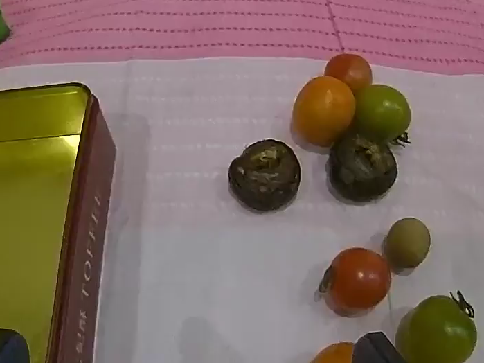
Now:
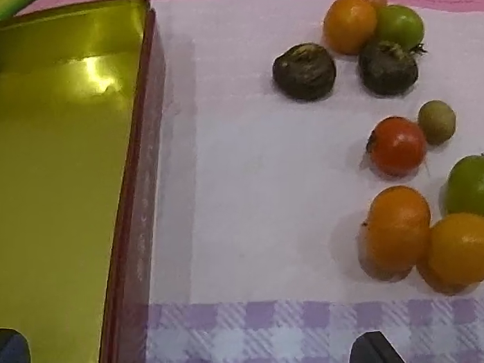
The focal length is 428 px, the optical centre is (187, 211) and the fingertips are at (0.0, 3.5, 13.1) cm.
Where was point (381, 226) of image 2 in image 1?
out of view
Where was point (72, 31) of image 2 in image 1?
[15, 116]
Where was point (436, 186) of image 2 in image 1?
[396, 319]
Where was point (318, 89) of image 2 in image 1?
[278, 199]
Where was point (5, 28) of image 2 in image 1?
out of view
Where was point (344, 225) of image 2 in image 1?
out of view
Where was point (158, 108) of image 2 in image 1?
[101, 221]
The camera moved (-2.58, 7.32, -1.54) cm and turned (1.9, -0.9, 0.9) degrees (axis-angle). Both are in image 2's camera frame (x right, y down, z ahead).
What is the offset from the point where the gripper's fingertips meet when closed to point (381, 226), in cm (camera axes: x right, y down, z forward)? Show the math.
In image 1: out of view, so can't triangulate
Estimated depth ≈ 16.9 cm
Right of the camera ≈ 8.3 cm
Down from the camera ≈ 0.7 cm
From the fingertips = (right, down, depth) − fingertips = (8.3, 0.7, 16.9) − (0.0, 3.5, 13.1) = (8.3, -2.8, 3.8) cm
Between the fingers? no
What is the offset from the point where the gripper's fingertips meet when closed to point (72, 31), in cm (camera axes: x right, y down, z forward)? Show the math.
In image 1: (15, 116)
Lens distortion: too large to triangulate
Estimated depth ≈ 26.6 cm
Right of the camera ≈ -7.9 cm
Down from the camera ≈ -12.3 cm
From the fingertips = (right, down, depth) − fingertips = (-7.9, -12.3, 26.6) − (0.0, 3.5, 13.1) = (-7.9, -15.8, 13.5) cm
Between the fingers? no
